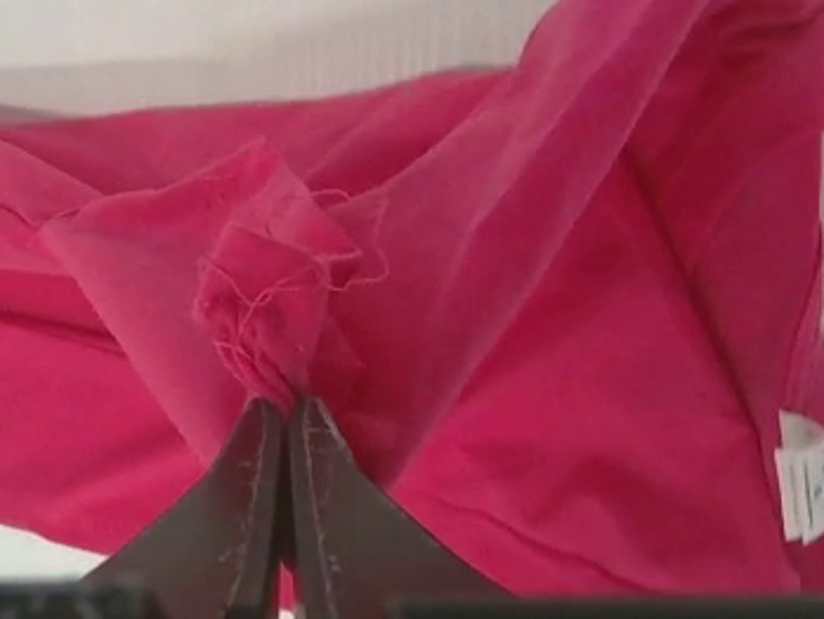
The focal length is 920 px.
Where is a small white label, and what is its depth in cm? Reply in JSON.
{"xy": [801, 480], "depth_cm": 23.9}
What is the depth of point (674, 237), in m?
0.27
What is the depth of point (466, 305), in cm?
17.3
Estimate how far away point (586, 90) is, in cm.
19.6
